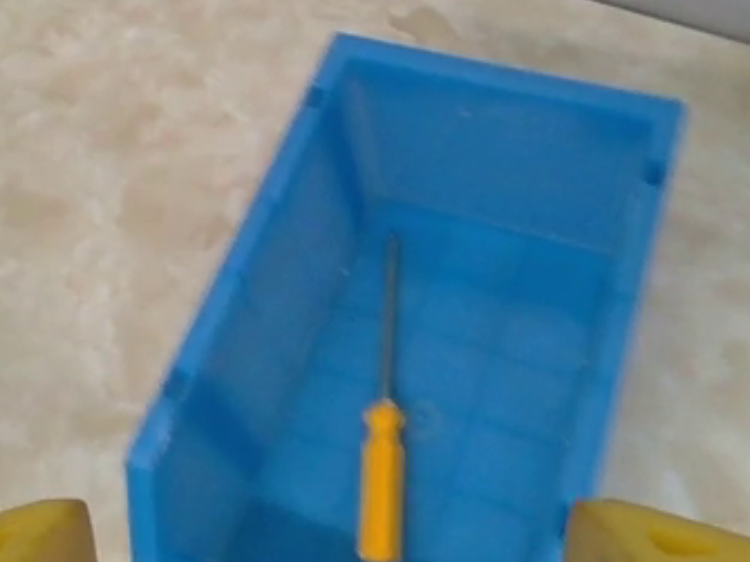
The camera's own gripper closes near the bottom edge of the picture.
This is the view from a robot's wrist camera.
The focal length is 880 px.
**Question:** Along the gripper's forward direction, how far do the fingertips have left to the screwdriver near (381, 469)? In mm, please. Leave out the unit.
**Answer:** 229

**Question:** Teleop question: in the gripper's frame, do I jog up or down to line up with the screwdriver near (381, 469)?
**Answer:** down

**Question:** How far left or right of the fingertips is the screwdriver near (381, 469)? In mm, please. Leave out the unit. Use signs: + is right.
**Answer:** +25

